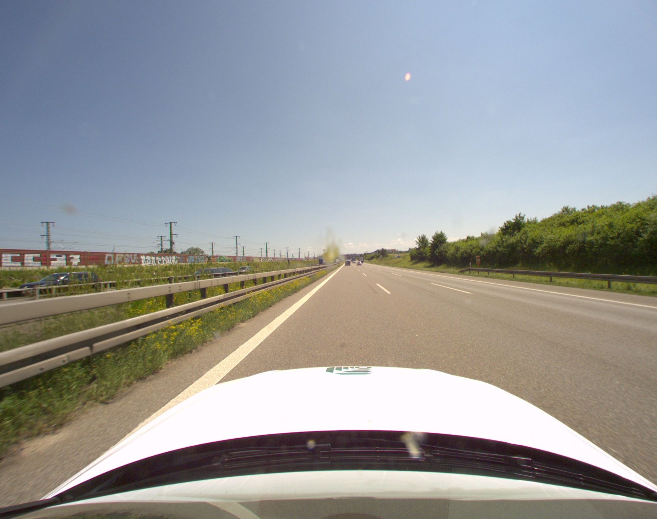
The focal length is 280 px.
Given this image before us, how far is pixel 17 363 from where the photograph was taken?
9.38 ft

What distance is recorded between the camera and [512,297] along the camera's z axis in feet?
35.2

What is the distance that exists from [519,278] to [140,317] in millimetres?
23059

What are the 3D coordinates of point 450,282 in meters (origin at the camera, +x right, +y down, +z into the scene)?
(8.50, 1.58, 18.93)

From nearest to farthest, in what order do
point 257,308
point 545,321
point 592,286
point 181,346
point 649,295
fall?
1. point 181,346
2. point 545,321
3. point 257,308
4. point 649,295
5. point 592,286

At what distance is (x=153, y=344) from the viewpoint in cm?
427

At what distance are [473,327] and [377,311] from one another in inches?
116

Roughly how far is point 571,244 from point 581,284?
555 inches

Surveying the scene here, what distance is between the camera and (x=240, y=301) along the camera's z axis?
27.7 ft

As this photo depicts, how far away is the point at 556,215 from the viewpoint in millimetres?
36342

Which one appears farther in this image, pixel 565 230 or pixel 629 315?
pixel 565 230

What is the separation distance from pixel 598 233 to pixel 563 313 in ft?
69.6

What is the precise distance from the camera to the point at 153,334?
429 centimetres

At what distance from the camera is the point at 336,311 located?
851 cm

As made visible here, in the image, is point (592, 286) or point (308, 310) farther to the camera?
point (592, 286)

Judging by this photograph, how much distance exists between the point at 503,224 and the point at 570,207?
26.4 ft

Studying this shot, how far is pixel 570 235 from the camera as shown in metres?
26.8

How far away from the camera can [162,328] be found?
15.0 ft

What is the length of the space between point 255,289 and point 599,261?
31087mm

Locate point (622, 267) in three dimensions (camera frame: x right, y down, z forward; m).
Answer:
(23.20, 0.63, 20.65)

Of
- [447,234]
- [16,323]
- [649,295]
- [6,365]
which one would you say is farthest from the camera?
[447,234]

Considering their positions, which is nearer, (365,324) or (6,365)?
(6,365)

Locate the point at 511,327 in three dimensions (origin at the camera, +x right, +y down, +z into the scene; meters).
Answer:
(4.08, 1.50, 5.98)
